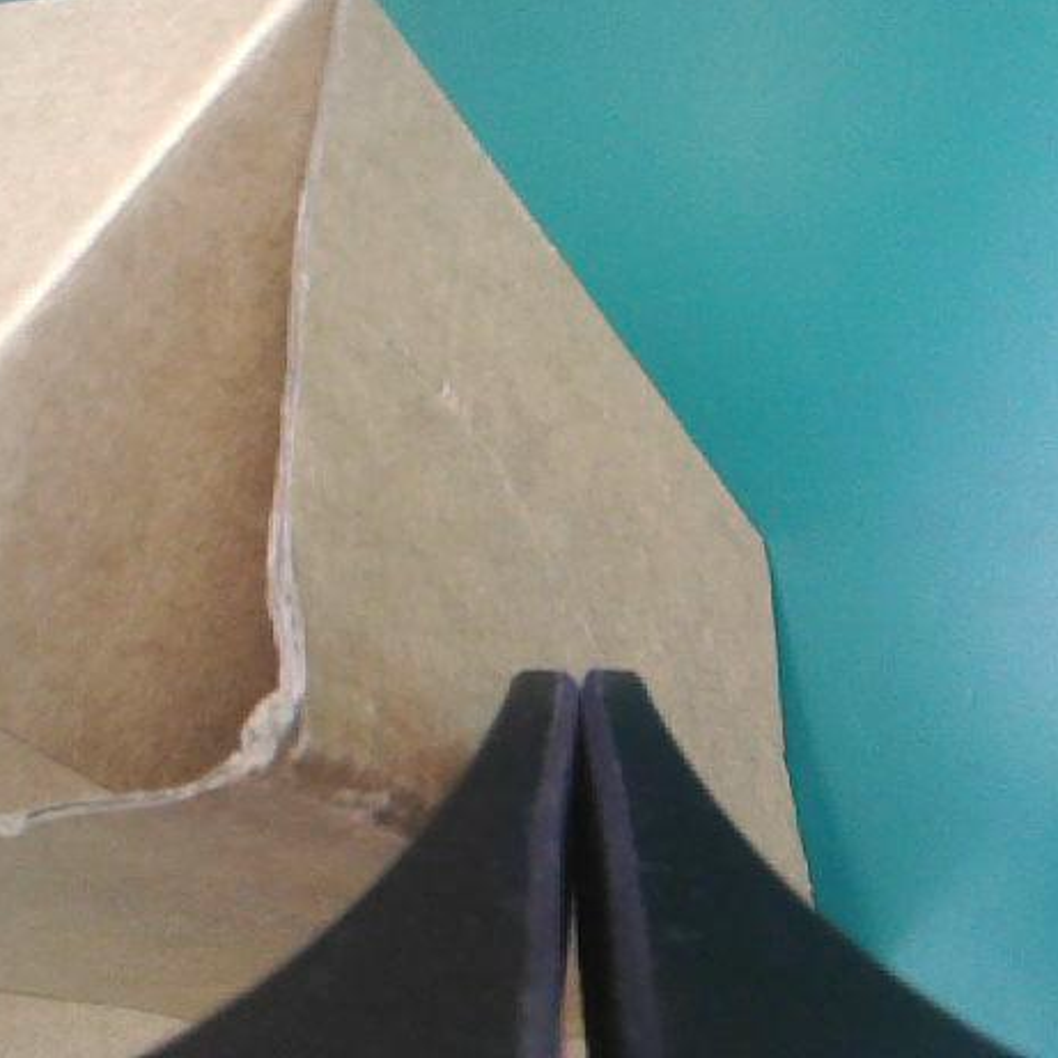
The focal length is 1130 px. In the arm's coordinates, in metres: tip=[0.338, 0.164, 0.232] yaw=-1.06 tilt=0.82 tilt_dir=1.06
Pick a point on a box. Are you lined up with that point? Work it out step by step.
Box: at (473, 487)
Going straight down, the gripper lands at: (905, 794)
Offset right in the image ≈ -0.020 m
Offset up in the image ≈ 0.034 m
Image right, in the arm's axes = (cos(yaw), sin(yaw)) = (cos(-1.06), sin(-1.06)) = (0.489, -0.872)
Image up, in the arm's axes = (-sin(yaw), cos(yaw)) = (0.872, 0.489)
Move = offset right * image right + offset up * image up = -0.020 * (0.489, -0.872) + 0.034 * (0.872, 0.489) = (0.020, 0.034) m
Target = tip + move = (0.338, 0.164) + (0.020, 0.034) = (0.358, 0.198) m
Distance to move = sqrt(0.020^2 + 0.034^2) = 0.039 m
Lined up (within 0.02 m)? 0.039 >= 0.02, so no
